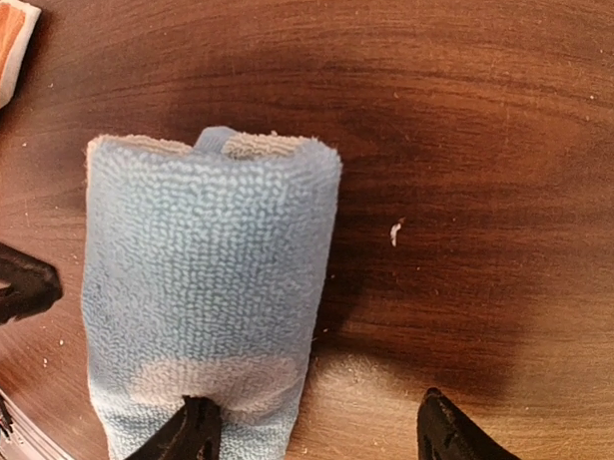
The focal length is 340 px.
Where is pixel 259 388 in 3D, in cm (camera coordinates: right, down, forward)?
(-1.3, 4.1, 8.2)

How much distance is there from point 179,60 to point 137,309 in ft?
0.311

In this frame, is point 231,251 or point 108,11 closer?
point 231,251

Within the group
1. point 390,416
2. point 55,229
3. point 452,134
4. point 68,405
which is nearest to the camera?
point 452,134

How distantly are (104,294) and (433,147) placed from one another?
97mm

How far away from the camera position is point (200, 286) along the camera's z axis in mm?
65

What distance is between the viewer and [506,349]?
0.301 ft

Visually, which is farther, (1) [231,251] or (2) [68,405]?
(2) [68,405]

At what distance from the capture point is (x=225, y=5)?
10.3cm

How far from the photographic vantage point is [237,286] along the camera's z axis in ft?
0.219

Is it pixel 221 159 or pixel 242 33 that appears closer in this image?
pixel 221 159

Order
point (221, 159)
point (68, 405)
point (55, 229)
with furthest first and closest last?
1. point (68, 405)
2. point (55, 229)
3. point (221, 159)

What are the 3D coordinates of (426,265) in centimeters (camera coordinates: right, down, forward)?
(3.6, 1.1, 9.7)

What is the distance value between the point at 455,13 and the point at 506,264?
0.255ft

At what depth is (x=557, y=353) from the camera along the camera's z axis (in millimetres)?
86

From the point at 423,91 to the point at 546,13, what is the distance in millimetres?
51

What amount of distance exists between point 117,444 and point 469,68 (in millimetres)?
156

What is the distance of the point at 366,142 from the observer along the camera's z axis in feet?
0.317

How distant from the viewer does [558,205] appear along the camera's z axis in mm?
81

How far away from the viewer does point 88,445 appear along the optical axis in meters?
0.200

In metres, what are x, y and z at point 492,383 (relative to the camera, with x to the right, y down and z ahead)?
(0.063, 0.052, 0.095)

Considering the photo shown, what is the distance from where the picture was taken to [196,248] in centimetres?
6.2

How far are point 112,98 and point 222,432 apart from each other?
14.1 cm
